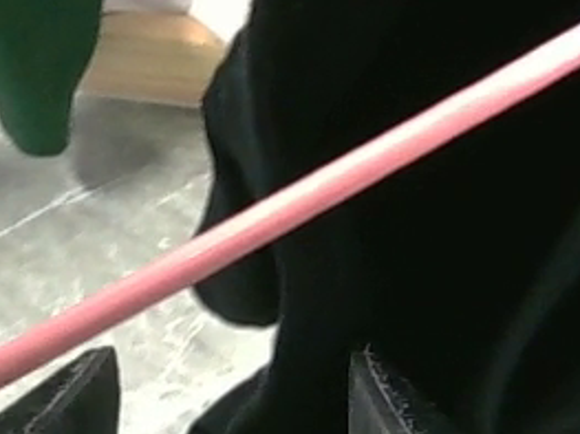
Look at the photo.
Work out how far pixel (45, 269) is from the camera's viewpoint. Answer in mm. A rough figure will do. 421 mm
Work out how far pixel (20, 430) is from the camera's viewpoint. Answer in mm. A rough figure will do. 102 mm
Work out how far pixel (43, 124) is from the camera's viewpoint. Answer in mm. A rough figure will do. 386 mm
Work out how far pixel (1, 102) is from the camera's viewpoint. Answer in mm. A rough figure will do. 380 mm
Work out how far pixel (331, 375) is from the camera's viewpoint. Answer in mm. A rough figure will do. 154 mm
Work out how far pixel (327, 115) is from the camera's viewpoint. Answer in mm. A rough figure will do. 124 mm
